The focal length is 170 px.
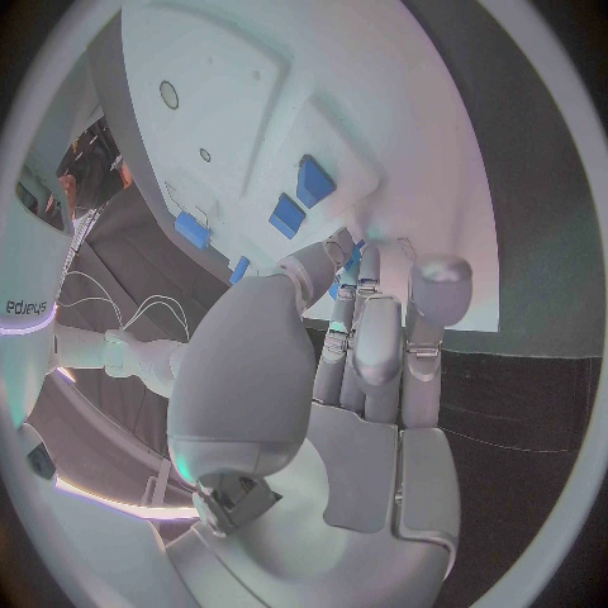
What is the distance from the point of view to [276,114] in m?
0.075

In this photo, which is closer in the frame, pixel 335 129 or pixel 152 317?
pixel 335 129

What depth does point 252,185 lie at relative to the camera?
5.30 inches

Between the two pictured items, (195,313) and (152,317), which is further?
(195,313)

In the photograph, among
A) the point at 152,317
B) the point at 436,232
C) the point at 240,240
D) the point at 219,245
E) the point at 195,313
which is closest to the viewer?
the point at 436,232

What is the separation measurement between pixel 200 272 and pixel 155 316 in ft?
1.775

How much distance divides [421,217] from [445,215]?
1.5cm

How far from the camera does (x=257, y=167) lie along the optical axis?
0.116 metres

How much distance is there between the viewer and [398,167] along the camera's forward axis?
2.84 inches

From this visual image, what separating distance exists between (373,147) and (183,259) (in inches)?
70.26

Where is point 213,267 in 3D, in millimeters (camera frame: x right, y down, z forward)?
(-338, -108, 569)

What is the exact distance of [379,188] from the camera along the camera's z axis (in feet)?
0.288

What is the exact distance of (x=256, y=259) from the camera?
26.0cm

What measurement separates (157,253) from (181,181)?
162.3cm

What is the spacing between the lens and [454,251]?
8.8 cm

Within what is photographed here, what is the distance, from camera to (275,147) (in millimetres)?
95

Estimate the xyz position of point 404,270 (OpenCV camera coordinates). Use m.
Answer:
(0.081, -0.023, 0.127)

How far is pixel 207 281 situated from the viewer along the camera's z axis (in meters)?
1.468

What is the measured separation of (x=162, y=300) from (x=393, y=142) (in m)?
1.645

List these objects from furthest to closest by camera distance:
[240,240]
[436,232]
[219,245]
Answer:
[219,245] → [240,240] → [436,232]

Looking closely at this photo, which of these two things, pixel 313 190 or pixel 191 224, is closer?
pixel 313 190

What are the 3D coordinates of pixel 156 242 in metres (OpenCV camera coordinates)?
(-1.398, -0.465, 1.205)
